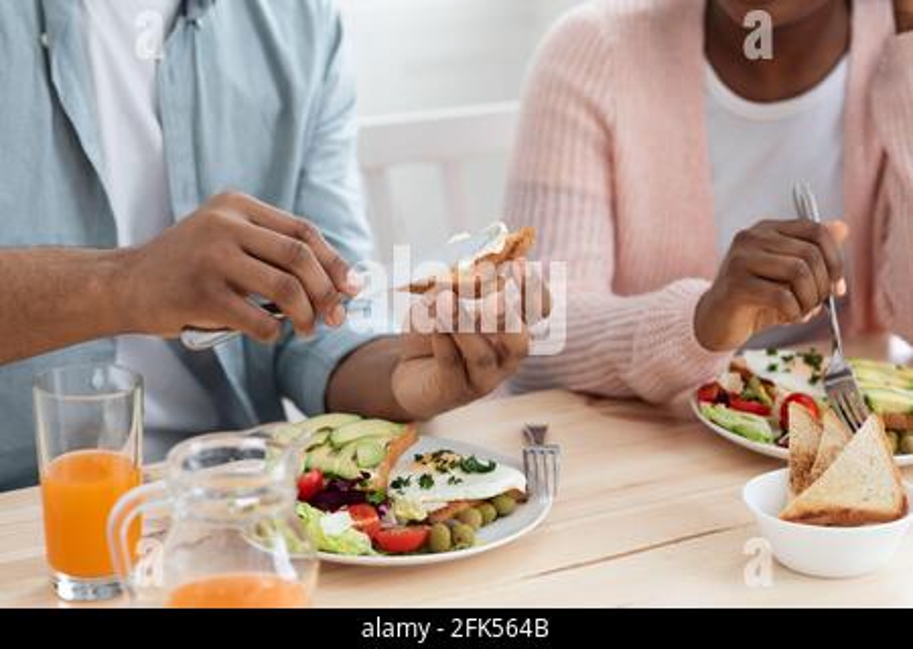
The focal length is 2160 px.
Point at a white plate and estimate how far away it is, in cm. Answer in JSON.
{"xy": [481, 538], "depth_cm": 143.0}
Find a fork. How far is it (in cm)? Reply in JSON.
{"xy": [836, 364], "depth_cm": 165.8}
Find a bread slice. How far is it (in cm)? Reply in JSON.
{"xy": [473, 272], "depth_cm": 151.2}
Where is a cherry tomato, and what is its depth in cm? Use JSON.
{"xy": [402, 538], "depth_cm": 139.5}
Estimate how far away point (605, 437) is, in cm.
166.4
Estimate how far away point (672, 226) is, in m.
1.949
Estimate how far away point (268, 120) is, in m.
1.829
